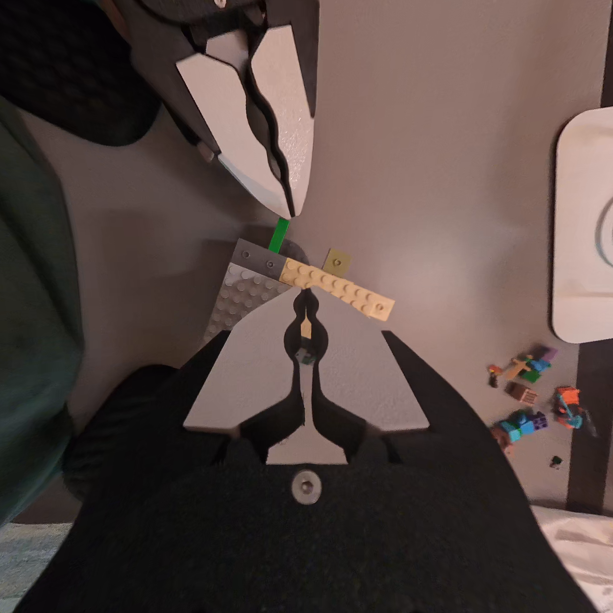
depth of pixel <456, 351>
28.0 centimeters
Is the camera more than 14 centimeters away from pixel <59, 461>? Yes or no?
Yes
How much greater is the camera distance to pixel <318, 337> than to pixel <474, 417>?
3.8 centimeters
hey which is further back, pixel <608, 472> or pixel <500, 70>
Pixel <608, 472>
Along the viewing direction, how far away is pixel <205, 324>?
26.7 centimeters
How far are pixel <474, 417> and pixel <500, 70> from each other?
32.2 centimeters
